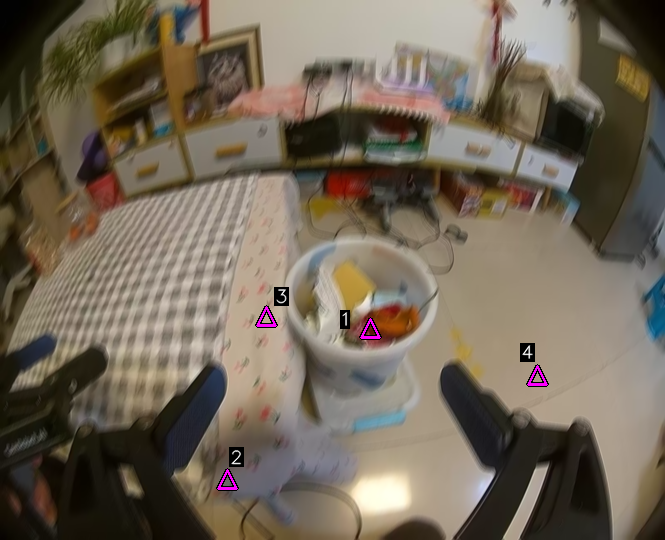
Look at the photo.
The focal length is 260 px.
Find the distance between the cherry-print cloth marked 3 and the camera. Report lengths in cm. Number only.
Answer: 27.3
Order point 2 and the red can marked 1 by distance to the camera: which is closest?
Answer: point 2
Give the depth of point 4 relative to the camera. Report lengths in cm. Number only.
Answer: 50.5
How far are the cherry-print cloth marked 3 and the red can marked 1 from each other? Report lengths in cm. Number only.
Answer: 12.2
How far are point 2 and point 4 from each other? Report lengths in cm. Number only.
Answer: 73.2
